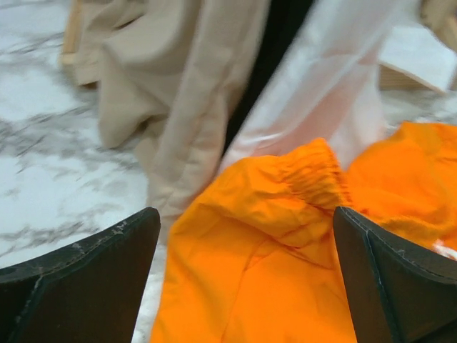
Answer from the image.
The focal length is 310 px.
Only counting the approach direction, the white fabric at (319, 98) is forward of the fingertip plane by 12 cm.
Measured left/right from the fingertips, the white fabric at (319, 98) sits 5 cm right.
